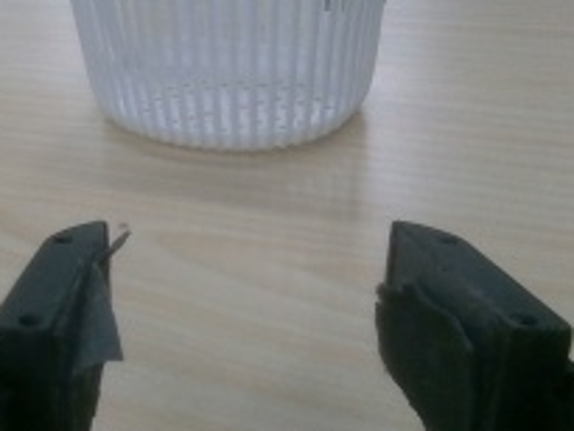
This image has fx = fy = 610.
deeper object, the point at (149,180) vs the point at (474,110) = the point at (474,110)
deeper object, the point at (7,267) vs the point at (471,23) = the point at (471,23)
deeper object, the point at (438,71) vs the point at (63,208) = the point at (438,71)
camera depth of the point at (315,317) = 18.1 centimetres
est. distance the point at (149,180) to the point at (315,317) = 9.3 centimetres
